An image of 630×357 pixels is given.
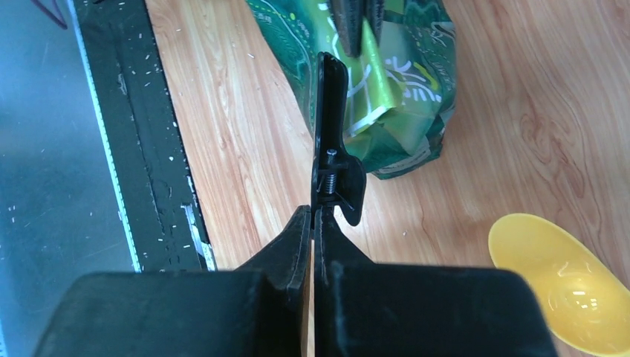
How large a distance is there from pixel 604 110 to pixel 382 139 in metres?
0.223

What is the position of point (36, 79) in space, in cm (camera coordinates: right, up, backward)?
(-43.4, 15.2, -49.7)

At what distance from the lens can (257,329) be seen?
36 mm

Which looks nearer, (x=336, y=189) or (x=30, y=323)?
(x=336, y=189)

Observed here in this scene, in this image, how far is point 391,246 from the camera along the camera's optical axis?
1.048 ft

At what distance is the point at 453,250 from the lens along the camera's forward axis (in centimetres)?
29.9

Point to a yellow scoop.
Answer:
(565, 285)

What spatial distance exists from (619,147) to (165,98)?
0.472 m

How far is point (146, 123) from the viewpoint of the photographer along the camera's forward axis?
421 millimetres

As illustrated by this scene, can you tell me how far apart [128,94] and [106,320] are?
476mm

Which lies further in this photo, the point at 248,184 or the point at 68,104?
the point at 68,104

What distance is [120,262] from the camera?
44.3 cm

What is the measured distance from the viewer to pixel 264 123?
365 mm

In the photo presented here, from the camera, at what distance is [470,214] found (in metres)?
0.294

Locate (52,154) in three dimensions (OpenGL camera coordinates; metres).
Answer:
(-0.400, 0.034, -0.487)

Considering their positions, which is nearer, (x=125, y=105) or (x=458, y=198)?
(x=458, y=198)

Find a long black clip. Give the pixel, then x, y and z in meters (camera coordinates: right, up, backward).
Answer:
(333,134), at (0.009, 0.018, -0.134)

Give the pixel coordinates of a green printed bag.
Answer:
(405, 89)

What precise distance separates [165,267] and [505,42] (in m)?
0.454

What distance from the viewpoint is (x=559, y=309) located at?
25.0 cm
